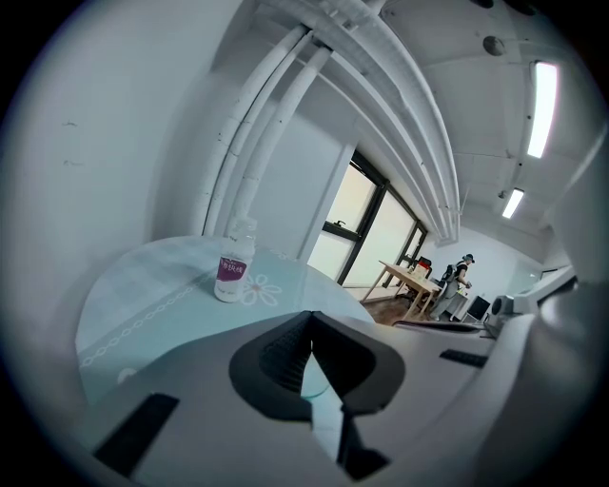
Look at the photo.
From the lens, the bottle is about 26.2 cm away.
From the image, the width of the bottle is estimated at 6.2 cm.
